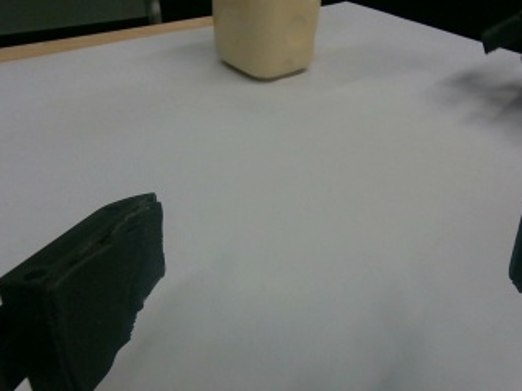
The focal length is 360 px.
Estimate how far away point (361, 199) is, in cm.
23.0
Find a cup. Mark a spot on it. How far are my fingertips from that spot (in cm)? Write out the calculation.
Where the fingertips would meet: pixel (333, 219), depth ≈ 11.4 cm
Cup: pixel (265, 33), depth ≈ 31.5 cm
Ahead = object depth − fingertip depth = 31.5 − 11.4 = 20.1 cm
Right of the fingertips ≈ -4.4 cm
Down from the fingertips ≈ -15.3 cm
Straight-line distance = √(ahead² + right² + down²) = √(20.1² + (-4.4)² + (-15.3)²) = 25.6 cm
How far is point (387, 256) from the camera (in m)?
0.20
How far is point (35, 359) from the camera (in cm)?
5.6
